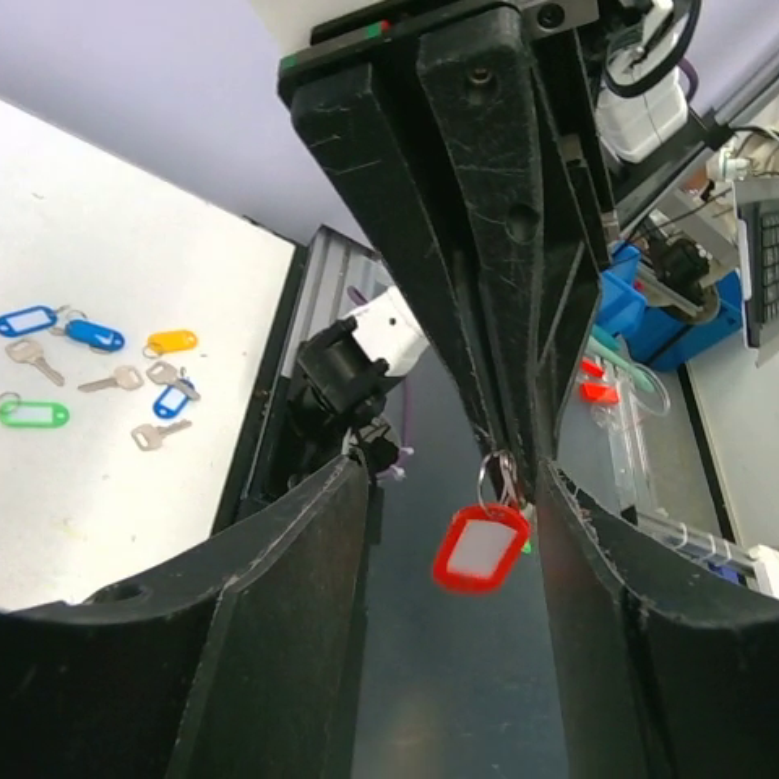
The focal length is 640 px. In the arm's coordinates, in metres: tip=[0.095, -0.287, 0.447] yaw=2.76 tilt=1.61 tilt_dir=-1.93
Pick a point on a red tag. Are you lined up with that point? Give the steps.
Red tag: pixel (477, 555)
Where the gripper would land, going straight down: (90, 775)
Gap right in the picture ≈ 0.033 m
Gap up in the picture ≈ 0.003 m
Picture right, in the arm's axes = (cos(yaw), sin(yaw)) = (cos(2.76), sin(2.76)) = (-0.928, 0.372)
Picture up, in the arm's axes = (-sin(yaw), cos(yaw)) = (-0.372, -0.928)
Move = gap right × picture right + gap up × picture up = 0.033 × (-0.928, 0.372) + 0.003 × (-0.372, -0.928) = (-0.032, 0.009) m
Target = tip + move = (0.095, -0.287) + (-0.032, 0.009) = (0.063, -0.278) m
Distance to move = √((-0.032)² + 0.009²) = 0.033 m
Lined up (within 0.02 m)? 0.033 ≥ 0.02, so no
